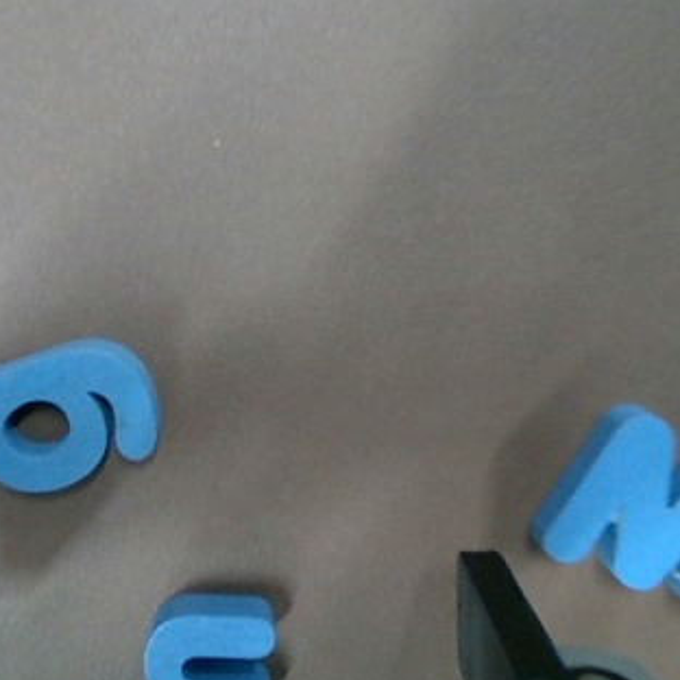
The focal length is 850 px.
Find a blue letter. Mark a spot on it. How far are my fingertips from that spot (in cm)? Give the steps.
Where the fingertips would meet: at (210, 565), depth ≈ 16.4 cm
Blue letter: at (661, 521), depth ≈ 15.4 cm
Forward = object depth - fingertip depth = 15.4 - 16.4 = -1.0 cm
Right of the fingertips ≈ 8.3 cm
Down from the fingertips ≈ -1.1 cm
Total distance = √(forward² + right² + down²) = √((-1.0)² + 8.3² + (-1.1)²) = 8.4 cm
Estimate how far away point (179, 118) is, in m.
0.15
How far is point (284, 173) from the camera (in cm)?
15.1
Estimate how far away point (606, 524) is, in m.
0.15
